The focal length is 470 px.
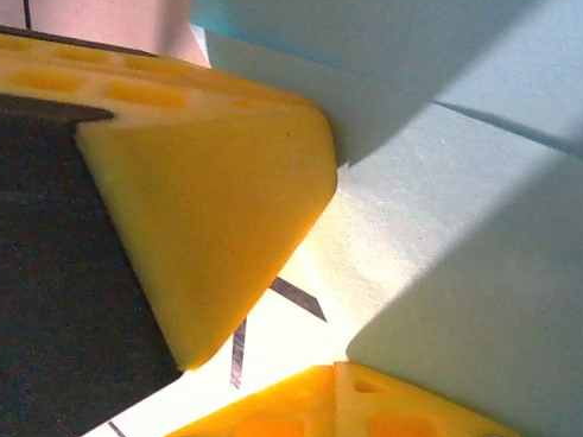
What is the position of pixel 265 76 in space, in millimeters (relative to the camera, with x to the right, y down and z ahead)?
(-5, -26, 87)

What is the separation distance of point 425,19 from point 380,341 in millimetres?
54

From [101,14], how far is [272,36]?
2.31 inches

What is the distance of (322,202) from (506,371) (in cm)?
3.9

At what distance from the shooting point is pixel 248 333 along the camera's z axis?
0.110 meters

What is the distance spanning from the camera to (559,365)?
0.208 feet

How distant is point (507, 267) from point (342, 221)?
0.029m

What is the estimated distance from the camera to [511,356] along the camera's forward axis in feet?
0.223

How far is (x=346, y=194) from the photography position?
3.20 inches

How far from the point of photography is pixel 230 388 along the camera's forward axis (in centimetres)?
12.2

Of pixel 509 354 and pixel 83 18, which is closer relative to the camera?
pixel 509 354

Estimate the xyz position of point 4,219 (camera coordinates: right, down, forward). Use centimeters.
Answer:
(-2.9, 0.0, 4.9)

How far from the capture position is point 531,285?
6.4cm

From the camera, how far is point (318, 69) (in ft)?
0.259

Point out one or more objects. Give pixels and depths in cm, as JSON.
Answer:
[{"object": "sheet", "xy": [513, 236], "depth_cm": 6.4}]

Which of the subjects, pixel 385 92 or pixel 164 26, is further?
pixel 164 26

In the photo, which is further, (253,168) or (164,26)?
(164,26)

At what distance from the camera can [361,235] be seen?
0.267 feet
